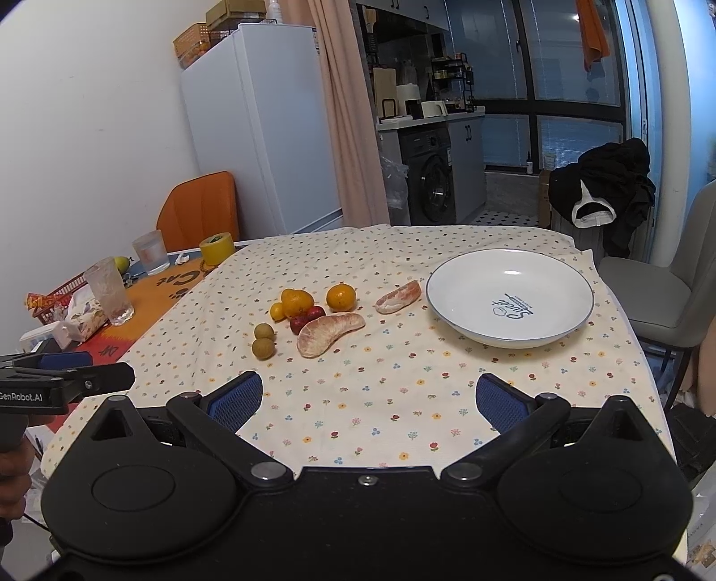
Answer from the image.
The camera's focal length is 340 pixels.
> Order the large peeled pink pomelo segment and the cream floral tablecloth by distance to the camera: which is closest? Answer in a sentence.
I'd say the cream floral tablecloth.
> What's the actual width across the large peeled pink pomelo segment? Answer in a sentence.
I'd put it at 37 millimeters.
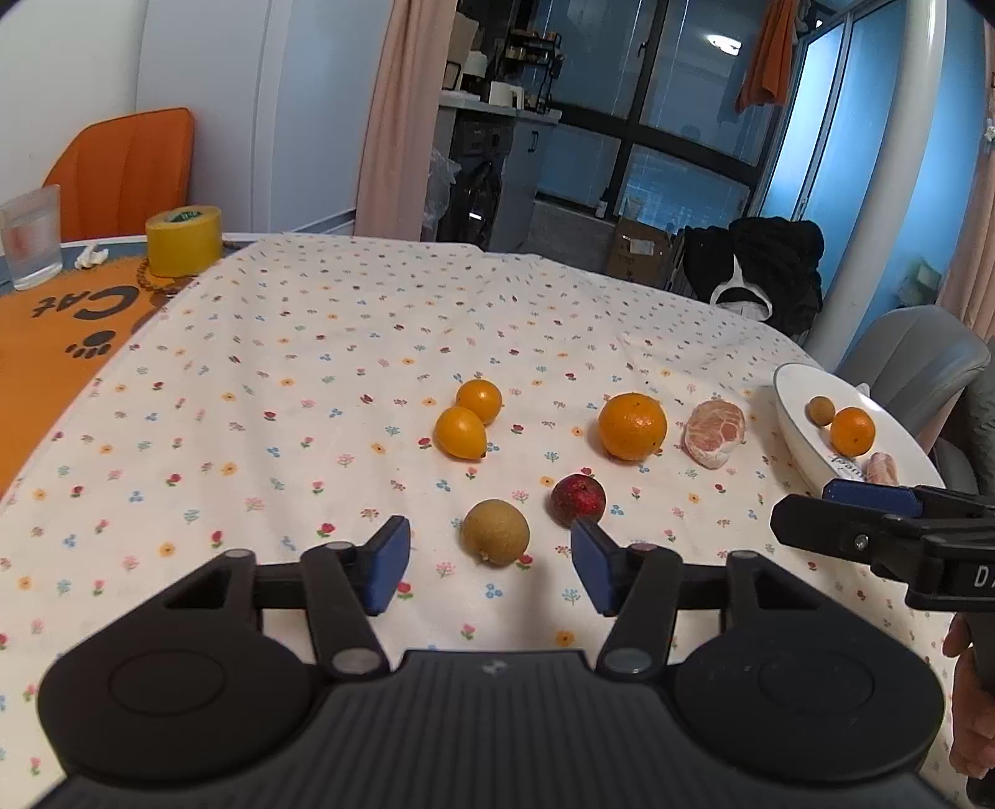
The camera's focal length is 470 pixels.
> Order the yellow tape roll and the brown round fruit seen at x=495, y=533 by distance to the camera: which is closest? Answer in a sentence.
I'd say the brown round fruit.
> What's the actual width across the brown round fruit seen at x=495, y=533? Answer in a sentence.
I'd put it at 28 millimeters.
